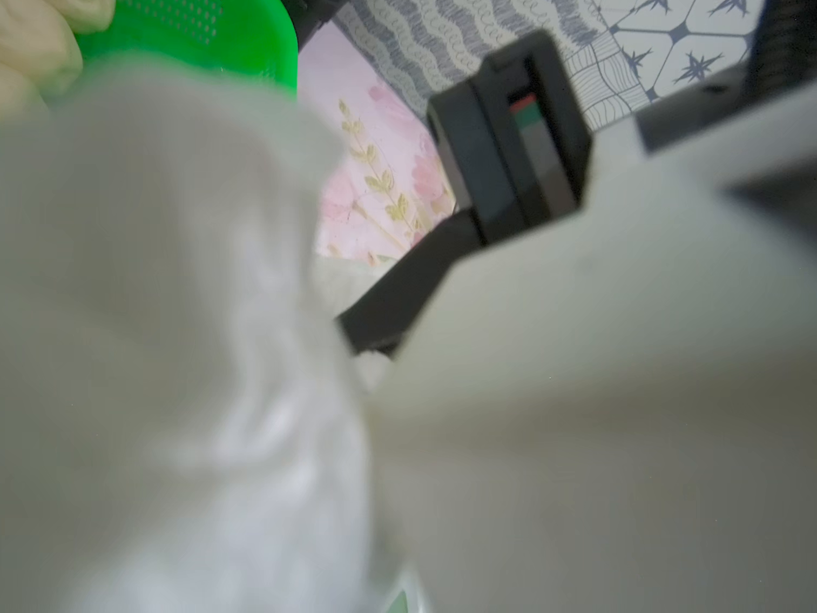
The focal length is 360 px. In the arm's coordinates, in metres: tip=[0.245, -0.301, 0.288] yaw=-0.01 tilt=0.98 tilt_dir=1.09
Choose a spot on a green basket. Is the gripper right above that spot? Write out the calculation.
Green basket: at (207, 15)
Where the gripper would land: (180, 446)
Gap right in the picture ~ -0.046 m, after correcting for the viewing angle (in raw pixels, the point is right of the landing spot)
Gap up in the picture ~ 0.389 m
Picture right, in the arm's axes = (cos(yaw), sin(yaw)) = (cos(-0.01), sin(-0.01)) = (1.000, -0.010)
Picture up, in the arm's axes = (-sin(yaw), cos(yaw)) = (0.010, 1.000)
Move = gap right * picture right + gap up * picture up = -0.046 * (1.000, -0.010) + 0.389 * (0.010, 1.000) = (-0.042, 0.389) m
Target = tip + move = (0.245, -0.301) + (-0.042, 0.389) = (0.203, 0.088) m
Length of the move = sqrt((-0.042)**2 + 0.389**2) = 0.391 m
Lined up (within 0.02 m)? 0.391 >= 0.02, so no
